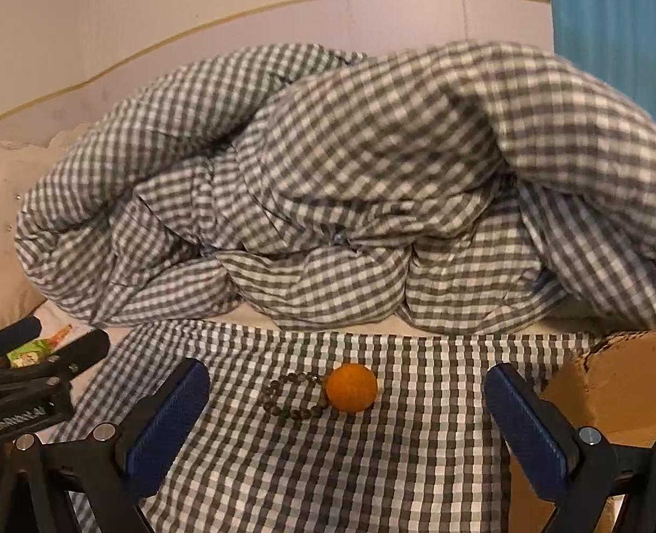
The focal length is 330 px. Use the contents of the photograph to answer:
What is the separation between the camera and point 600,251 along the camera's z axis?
237 millimetres

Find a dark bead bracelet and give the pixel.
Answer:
(292, 398)

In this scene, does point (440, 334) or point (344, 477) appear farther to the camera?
point (440, 334)

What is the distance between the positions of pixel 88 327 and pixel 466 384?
63.2cm

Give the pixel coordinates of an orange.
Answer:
(351, 388)

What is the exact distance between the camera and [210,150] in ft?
1.585

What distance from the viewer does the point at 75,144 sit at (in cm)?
35.5

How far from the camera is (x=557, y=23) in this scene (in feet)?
2.416

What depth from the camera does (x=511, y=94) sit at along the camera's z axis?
0.222 m

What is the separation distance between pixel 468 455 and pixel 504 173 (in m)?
0.312

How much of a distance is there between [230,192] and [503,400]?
42.5 cm

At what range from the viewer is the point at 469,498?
0.227 meters

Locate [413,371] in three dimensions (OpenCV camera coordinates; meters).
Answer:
(0.098, 0.121, 0.362)

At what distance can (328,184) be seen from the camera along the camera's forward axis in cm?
34.6

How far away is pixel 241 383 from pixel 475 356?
0.287m

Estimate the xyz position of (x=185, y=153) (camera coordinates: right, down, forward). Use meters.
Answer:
(-0.212, -0.165, 0.439)

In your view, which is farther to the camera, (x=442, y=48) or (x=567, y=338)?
(x=567, y=338)

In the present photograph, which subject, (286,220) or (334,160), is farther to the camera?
(286,220)

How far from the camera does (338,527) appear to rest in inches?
9.13
